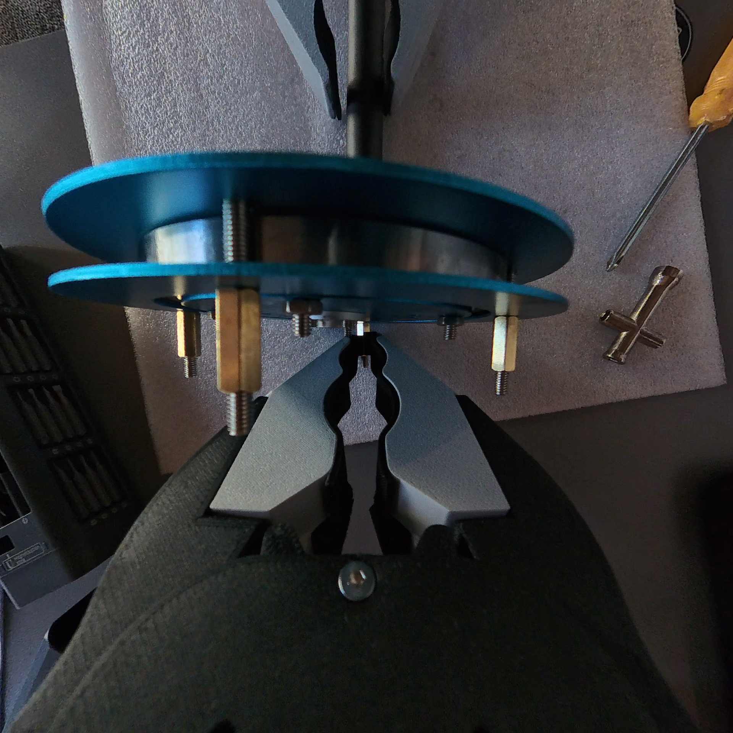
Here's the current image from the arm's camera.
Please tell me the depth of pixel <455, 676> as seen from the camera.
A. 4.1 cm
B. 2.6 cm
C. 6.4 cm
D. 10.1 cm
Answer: A.
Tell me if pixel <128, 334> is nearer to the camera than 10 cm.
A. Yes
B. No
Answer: B.
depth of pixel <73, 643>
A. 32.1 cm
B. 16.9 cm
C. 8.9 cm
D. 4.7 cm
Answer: D.
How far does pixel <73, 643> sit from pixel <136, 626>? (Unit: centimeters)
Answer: 1.1 cm
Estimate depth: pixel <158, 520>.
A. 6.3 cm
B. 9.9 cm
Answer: A.
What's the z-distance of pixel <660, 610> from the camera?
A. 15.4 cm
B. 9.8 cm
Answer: A.
